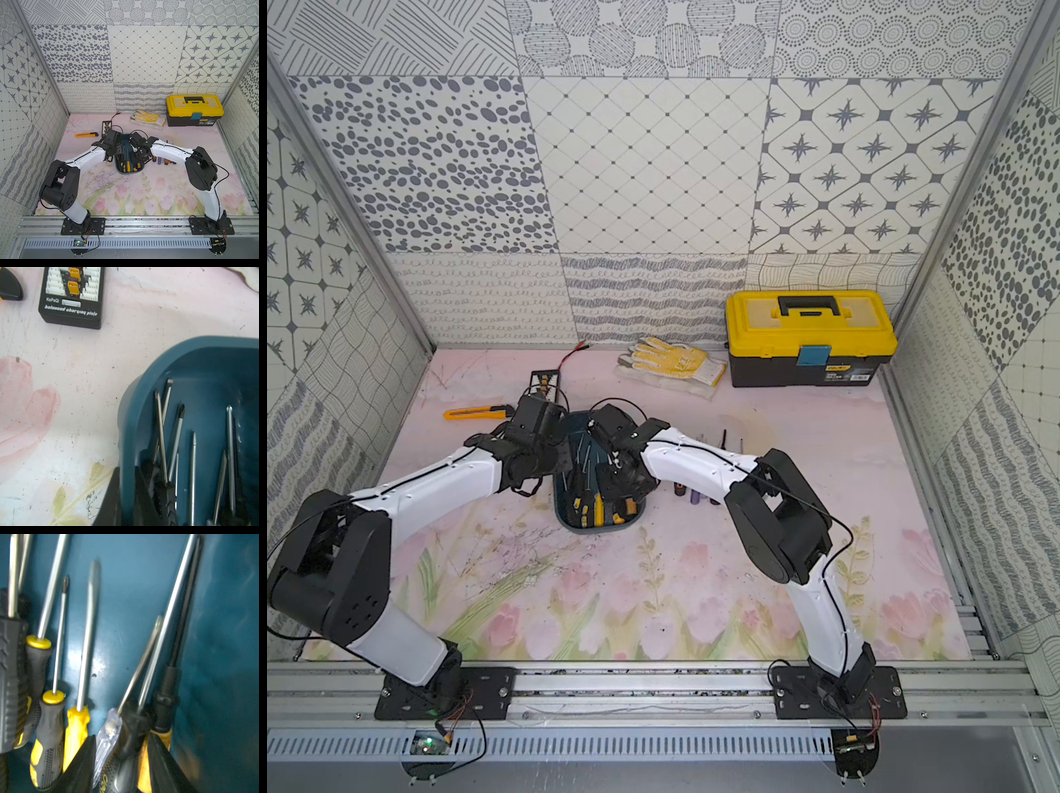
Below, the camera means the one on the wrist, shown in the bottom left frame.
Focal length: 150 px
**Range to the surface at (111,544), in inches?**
3.3 inches

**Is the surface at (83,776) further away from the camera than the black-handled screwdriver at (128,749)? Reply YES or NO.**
NO

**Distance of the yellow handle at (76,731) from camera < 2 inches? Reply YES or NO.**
NO

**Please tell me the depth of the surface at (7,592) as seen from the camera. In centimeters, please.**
8.0 centimeters

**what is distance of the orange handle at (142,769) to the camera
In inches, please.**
4.2 inches

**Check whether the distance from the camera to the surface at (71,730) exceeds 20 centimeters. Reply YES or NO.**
NO

